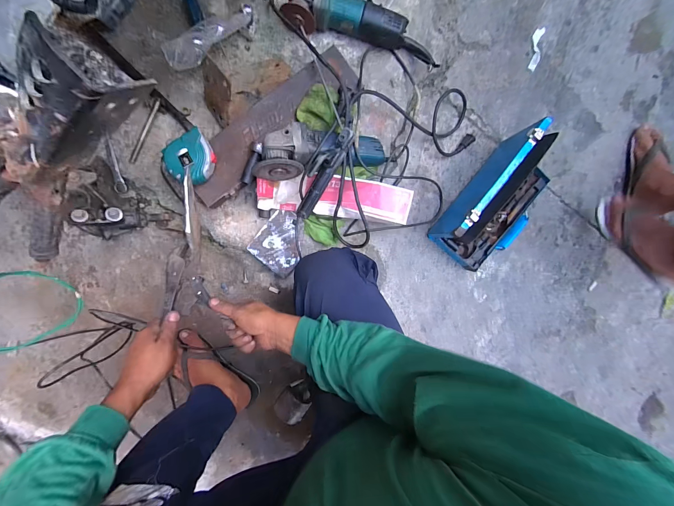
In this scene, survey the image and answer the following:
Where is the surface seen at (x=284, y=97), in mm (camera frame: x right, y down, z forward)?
(-113, -333, 613)

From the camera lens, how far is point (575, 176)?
0.83 metres

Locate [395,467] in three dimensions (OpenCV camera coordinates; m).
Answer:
(0.049, 0.181, 0.242)

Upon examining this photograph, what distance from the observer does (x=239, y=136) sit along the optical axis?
1.995ft

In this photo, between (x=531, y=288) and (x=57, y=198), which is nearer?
(x=57, y=198)

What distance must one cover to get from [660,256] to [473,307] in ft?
1.44

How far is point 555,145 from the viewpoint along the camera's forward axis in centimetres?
83.2

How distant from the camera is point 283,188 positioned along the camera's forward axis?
613 mm

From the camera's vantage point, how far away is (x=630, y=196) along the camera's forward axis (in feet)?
2.71

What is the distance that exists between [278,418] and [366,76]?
887 millimetres

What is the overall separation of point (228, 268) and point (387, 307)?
1.329 ft

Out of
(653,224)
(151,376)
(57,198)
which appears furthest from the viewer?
(653,224)

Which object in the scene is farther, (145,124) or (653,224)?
(653,224)

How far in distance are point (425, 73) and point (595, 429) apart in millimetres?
788

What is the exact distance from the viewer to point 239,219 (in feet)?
2.18

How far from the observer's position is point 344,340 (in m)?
0.42

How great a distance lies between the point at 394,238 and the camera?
0.75 m

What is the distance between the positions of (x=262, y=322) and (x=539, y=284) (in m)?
0.80

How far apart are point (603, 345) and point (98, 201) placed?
4.609ft

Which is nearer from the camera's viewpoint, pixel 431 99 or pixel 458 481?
pixel 458 481

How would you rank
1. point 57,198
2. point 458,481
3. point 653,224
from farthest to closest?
point 653,224 > point 57,198 > point 458,481

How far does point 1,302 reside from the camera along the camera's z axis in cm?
67.7

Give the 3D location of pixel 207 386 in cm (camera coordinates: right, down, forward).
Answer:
(-27.7, 28.6, 61.3)
